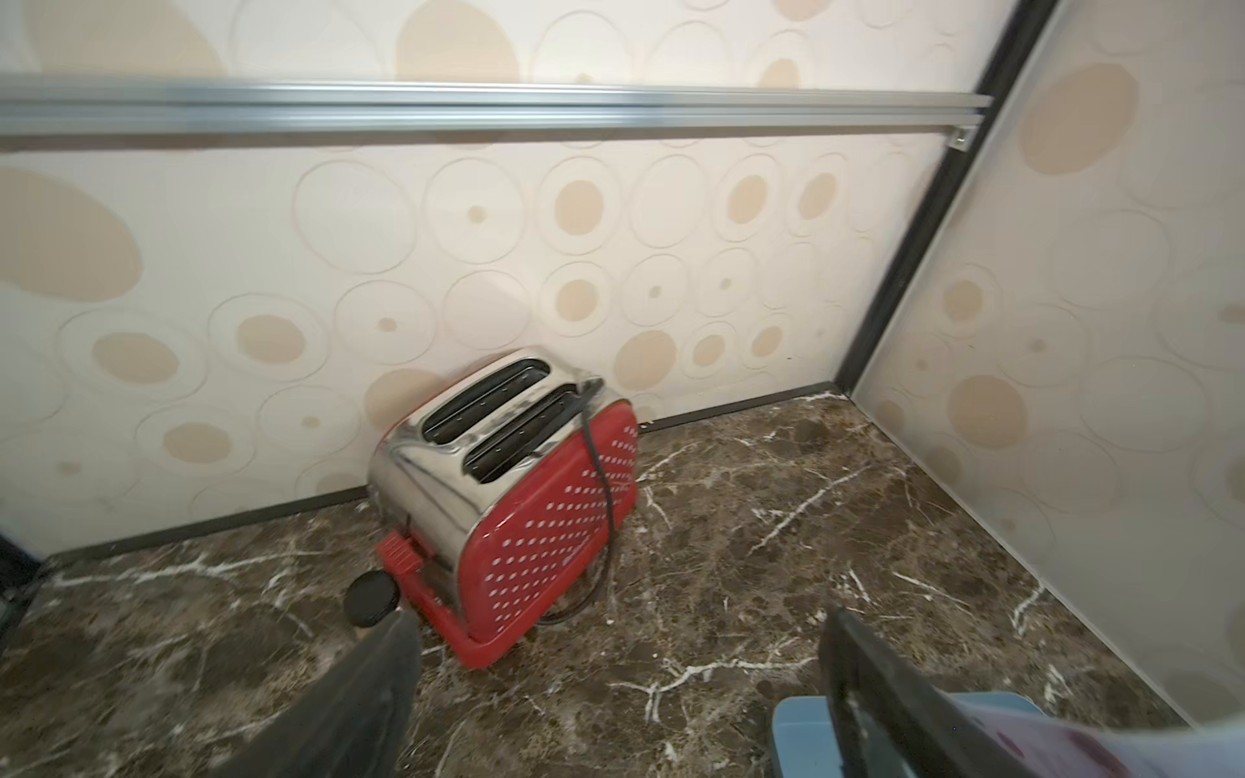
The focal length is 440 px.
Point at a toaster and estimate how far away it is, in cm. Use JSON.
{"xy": [486, 484], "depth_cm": 36.7}
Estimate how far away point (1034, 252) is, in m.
0.565
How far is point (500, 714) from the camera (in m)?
0.413
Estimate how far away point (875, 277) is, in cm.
73.2
